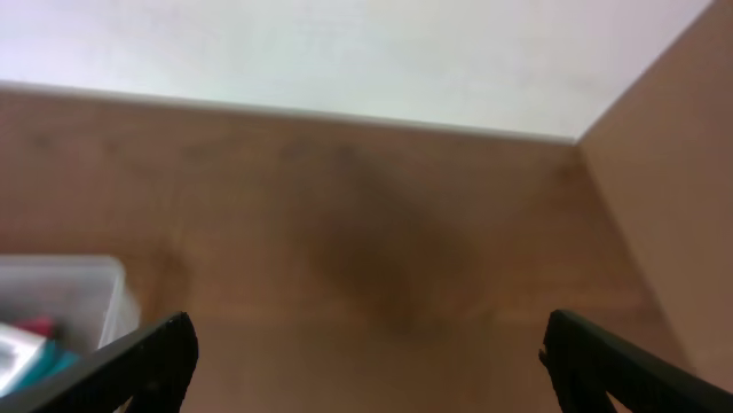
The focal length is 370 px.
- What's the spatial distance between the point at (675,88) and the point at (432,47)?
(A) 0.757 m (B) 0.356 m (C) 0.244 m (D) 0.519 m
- (B)
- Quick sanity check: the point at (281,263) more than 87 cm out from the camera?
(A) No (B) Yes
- (A)
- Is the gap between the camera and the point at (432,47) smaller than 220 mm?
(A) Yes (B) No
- (B)
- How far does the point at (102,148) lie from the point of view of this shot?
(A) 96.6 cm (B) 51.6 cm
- (B)
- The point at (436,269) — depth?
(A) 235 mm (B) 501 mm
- (B)
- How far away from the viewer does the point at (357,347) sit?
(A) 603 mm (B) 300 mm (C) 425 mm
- (C)
